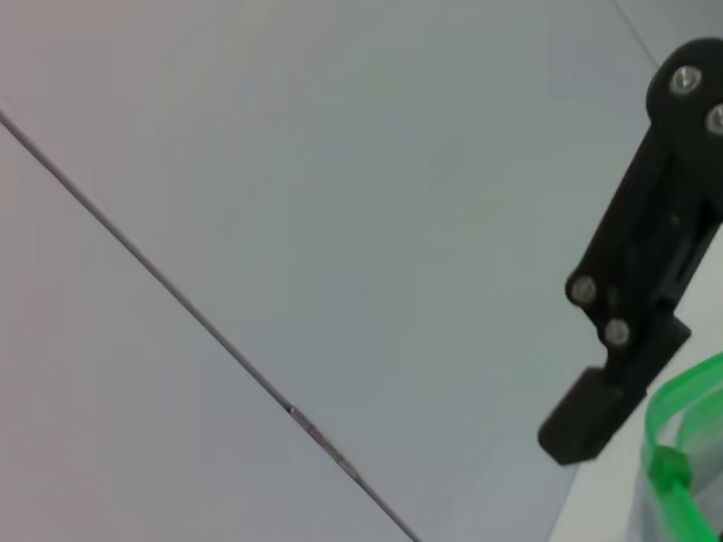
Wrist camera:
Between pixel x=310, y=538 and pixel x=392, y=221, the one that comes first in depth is pixel x=310, y=538.
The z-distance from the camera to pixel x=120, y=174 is 387 millimetres.
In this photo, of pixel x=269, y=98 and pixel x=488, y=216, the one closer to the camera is pixel x=269, y=98.
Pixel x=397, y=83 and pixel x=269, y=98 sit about 84 millimetres from each other.
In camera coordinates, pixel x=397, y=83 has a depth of 495 millimetres.
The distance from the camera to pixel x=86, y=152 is 380 millimetres.
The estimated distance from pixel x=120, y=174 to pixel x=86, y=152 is 16 millimetres.
